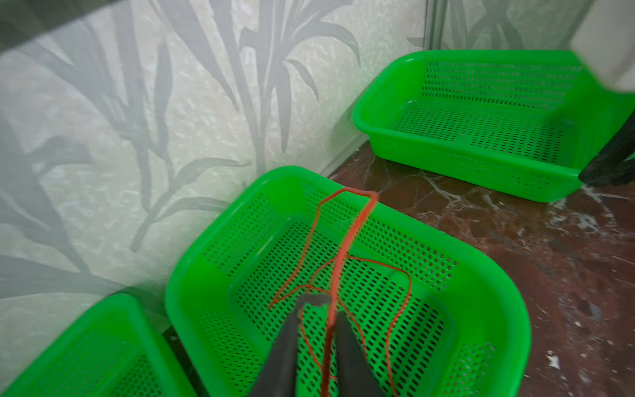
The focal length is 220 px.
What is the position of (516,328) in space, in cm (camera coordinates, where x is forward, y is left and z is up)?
(18.8, -16.9, -10.4)

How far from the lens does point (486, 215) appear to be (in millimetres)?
346

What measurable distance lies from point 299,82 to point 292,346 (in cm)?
39.8

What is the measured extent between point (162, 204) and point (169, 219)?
0.03 metres

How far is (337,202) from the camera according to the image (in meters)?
0.34

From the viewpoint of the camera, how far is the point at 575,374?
229 millimetres

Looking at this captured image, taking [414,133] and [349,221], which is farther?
[414,133]

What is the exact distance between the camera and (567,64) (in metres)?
0.36

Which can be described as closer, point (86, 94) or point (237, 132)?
point (86, 94)

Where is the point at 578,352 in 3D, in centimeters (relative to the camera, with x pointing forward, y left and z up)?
(23.8, -28.1, -15.4)

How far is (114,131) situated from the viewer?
10.28 inches

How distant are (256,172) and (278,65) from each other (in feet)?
0.56

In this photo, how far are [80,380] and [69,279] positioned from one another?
0.494 ft

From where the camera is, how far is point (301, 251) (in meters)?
0.39

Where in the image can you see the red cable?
[346, 237]

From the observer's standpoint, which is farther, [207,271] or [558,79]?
[558,79]

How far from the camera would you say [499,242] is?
31.9 cm

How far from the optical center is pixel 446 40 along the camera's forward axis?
1.814 feet
